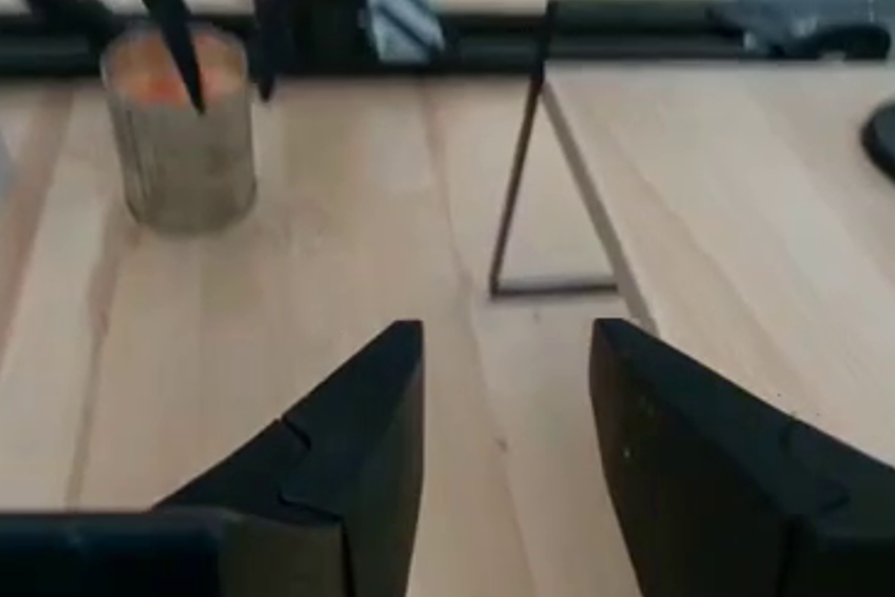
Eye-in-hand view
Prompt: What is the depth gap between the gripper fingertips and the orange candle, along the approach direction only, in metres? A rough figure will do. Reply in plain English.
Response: Counting only the direction the gripper points, the orange candle is ahead of the jaw tips by 0.30m.

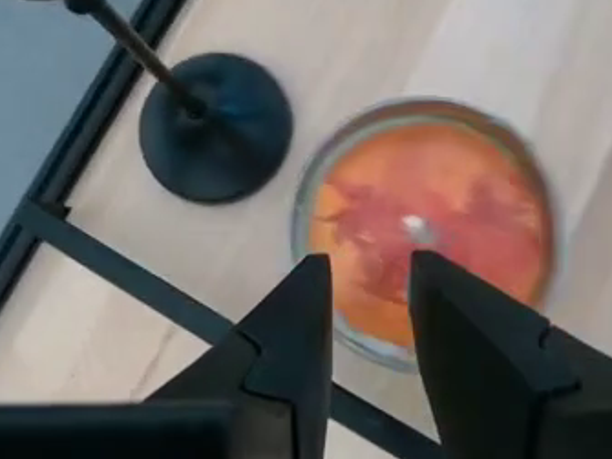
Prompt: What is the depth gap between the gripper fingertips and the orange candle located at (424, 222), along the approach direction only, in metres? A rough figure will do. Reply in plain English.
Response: Counting only the direction the gripper points, the orange candle located at (424, 222) is ahead of the jaw tips by 0.06m.

